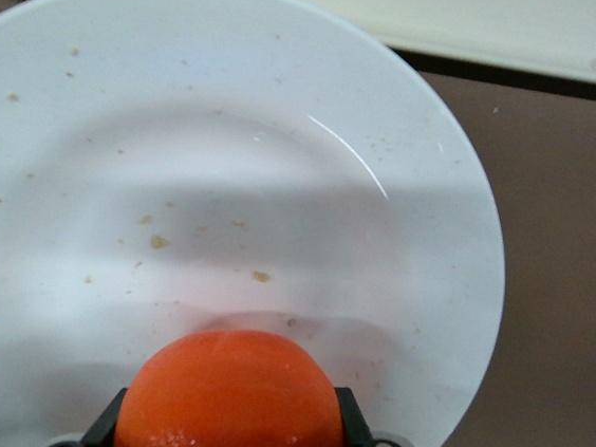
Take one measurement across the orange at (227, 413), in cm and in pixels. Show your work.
Physical span ~ 6.6 cm
Edge pixels: (119, 413), (339, 413)
Span in pixels = 339 - 119 = 220 px
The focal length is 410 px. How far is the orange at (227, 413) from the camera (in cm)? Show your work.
Distance = focal length * physical span / span in pixels = 410 * 6.6 / 220 = 12.3 cm
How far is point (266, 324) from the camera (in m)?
0.183
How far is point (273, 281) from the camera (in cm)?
17.6
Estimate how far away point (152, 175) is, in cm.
15.7
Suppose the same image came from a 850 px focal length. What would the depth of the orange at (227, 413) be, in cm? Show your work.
Distance = focal length * physical span / span in pixels = 850 * 6.6 / 220 = 25.5 cm
